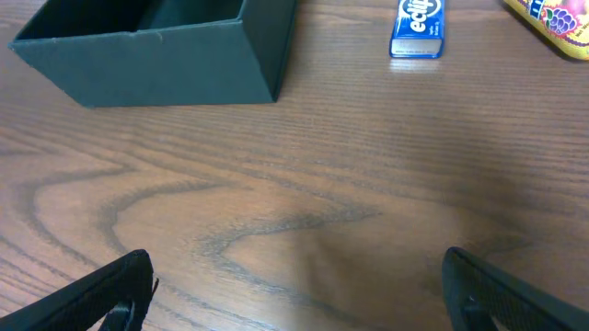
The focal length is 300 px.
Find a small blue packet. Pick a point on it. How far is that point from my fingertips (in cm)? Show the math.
Where the fingertips would meet: pixel (291, 273), depth: about 9.5 cm
Small blue packet: pixel (418, 31), depth: about 22.4 cm
Ahead = object depth - fingertip depth = 22.4 - 9.5 = 12.9 cm
Right of the fingertips: about 9.6 cm
Down from the fingertips: about -13.5 cm
Straight-line distance = sqrt(ahead^2 + right^2 + down^2) = sqrt(12.9^2 + 9.6^2 + (-13.5)^2) = 21.0 cm
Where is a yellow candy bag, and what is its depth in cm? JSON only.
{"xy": [557, 17], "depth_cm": 20.1}
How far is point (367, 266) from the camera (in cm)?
17.2
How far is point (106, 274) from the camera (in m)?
0.08
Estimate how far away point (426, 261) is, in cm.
16.7
